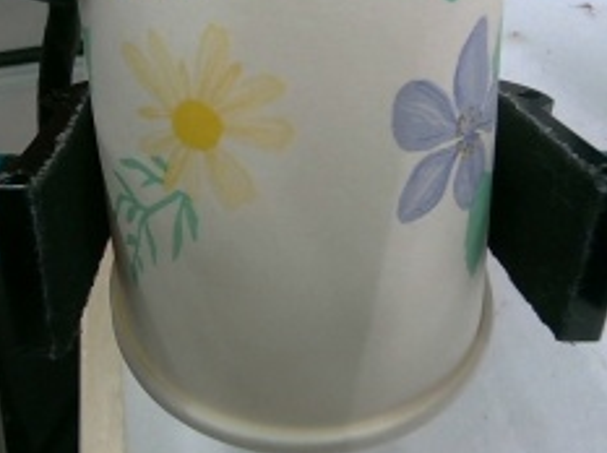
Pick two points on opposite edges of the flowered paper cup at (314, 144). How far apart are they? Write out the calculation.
True span ≈ 5.8 cm
Edges: (100, 144), (491, 144)
Span in pixels = 491 − 100 = 391 px
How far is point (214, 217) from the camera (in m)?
0.077
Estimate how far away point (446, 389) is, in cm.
9.0
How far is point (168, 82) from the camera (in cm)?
7.4
